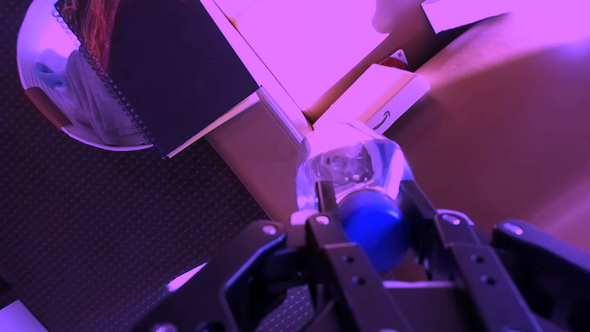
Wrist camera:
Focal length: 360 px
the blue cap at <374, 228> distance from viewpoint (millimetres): 150
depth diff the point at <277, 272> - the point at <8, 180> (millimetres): -1109
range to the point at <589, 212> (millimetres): 299
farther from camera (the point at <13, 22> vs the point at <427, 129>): point at <13, 22>
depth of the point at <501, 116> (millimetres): 384
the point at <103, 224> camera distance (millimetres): 1211
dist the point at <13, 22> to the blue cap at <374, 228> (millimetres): 1403
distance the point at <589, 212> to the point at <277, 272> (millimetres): 312
